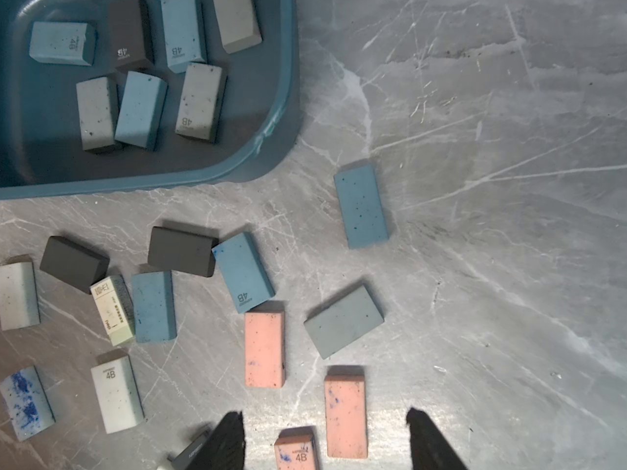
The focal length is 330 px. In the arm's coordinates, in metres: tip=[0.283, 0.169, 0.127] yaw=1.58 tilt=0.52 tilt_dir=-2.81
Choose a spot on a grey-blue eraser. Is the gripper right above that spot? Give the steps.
Grey-blue eraser: pixel (351, 317)
Spot straight below the gripper: (359, 337)
Offset right in the image ≈ -0.005 m
Offset up in the image ≈ 0.011 m
Image right, in the arm's axes = (cos(yaw), sin(yaw)) = (cos(1.58), sin(1.58)) = (-0.009, 1.000)
Image up, in the arm's axes = (-sin(yaw), cos(yaw)) = (-1.000, -0.009)
Move = offset right · image right + offset up · image up = -0.005 · (-0.009, 1.000) + 0.011 · (-1.000, -0.009) = (-0.011, -0.005) m
New position = tip + move = (0.283, 0.169) + (-0.011, -0.005) = (0.272, 0.164) m
Length of the move = √((-0.011)² + (-0.005)²) = 0.012 m
Lined up (within 0.02 m)? 0.012 < 0.02, so yes
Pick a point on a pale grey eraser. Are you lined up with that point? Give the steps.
Pale grey eraser: pixel (201, 96)
Spot straight below the gripper: (359, 337)
Offset right in the image ≈ -0.103 m
Offset up in the image ≈ 0.142 m
Image right, in the arm's axes = (cos(yaw), sin(yaw)) = (cos(1.58), sin(1.58)) = (-0.009, 1.000)
Image up, in the arm's axes = (-sin(yaw), cos(yaw)) = (-1.000, -0.009)
Move = offset right · image right + offset up · image up = -0.103 · (-0.009, 1.000) + 0.142 · (-1.000, -0.009) = (-0.141, -0.104) m
New position = tip + move = (0.283, 0.169) + (-0.141, -0.104) = (0.142, 0.065) m
Length of the move = √((-0.141)² + (-0.104)²) = 0.175 m
Lined up (within 0.02 m)? 0.175 ≥ 0.02, so no
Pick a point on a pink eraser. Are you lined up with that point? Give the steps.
Pink eraser: pixel (263, 324)
Spot straight below the gripper: (359, 337)
Offset right in the image ≈ -0.061 m
Offset up in the image ≈ 0.005 m
Image right, in the arm's axes = (cos(yaw), sin(yaw)) = (cos(1.58), sin(1.58)) = (-0.009, 1.000)
Image up, in the arm's axes = (-sin(yaw), cos(yaw)) = (-1.000, -0.009)
Move = offset right · image right + offset up · image up = -0.061 · (-0.009, 1.000) + 0.005 · (-1.000, -0.009) = (-0.004, -0.061) m
New position = tip + move = (0.283, 0.169) + (-0.004, -0.061) = (0.279, 0.108) m
Length of the move = √((-0.004)² + (-0.061)²) = 0.061 m
Lined up (within 0.02 m)? 0.061 ≥ 0.02, so no
